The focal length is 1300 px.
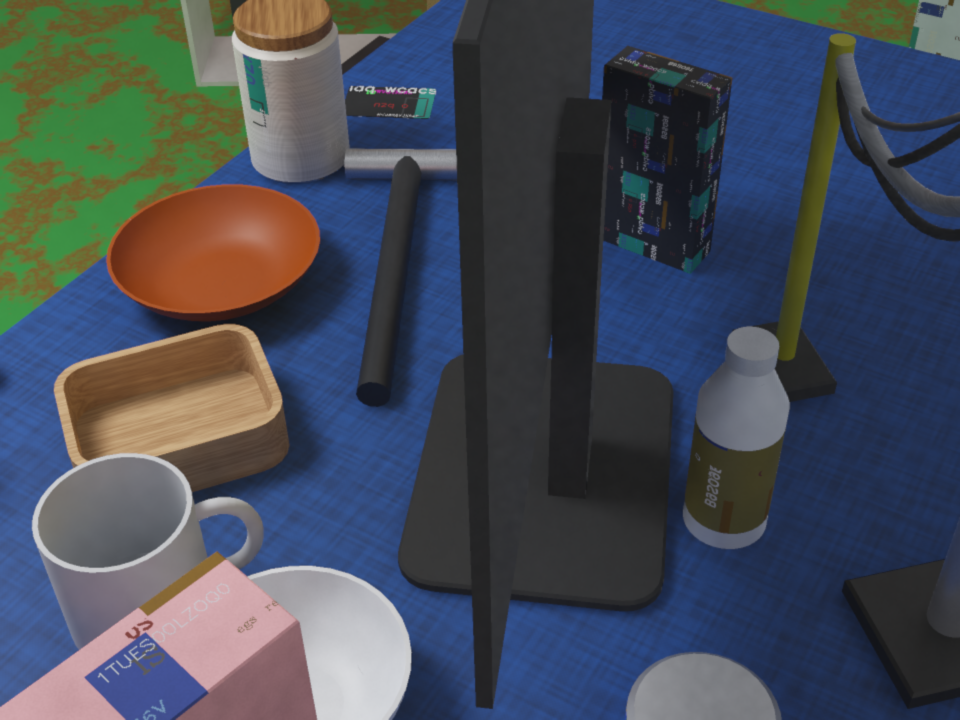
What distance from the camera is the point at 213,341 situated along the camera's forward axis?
0.951m

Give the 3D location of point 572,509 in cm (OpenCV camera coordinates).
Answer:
(6.1, 9.8, 85.7)

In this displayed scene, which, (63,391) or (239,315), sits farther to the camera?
(239,315)

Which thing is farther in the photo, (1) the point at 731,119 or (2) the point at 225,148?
(2) the point at 225,148

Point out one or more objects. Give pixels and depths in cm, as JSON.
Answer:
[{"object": "tray", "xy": [179, 406], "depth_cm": 94.6}, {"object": "hammer", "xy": [392, 253], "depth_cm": 104.0}]

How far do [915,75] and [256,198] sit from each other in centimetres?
65.9

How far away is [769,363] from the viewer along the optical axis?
2.473 feet

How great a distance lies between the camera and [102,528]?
2.676 ft

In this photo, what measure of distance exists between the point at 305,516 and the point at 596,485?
19.6 cm

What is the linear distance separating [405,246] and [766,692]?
483 millimetres

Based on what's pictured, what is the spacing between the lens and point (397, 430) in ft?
3.045

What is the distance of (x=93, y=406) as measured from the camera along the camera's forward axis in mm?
946

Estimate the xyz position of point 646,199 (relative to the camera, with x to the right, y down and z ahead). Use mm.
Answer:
(132, -128, 1035)

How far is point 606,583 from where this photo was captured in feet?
2.663

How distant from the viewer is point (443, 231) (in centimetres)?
110.3

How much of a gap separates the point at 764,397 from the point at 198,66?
7.749 ft

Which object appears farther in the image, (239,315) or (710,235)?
(710,235)

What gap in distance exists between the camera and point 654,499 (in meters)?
0.862
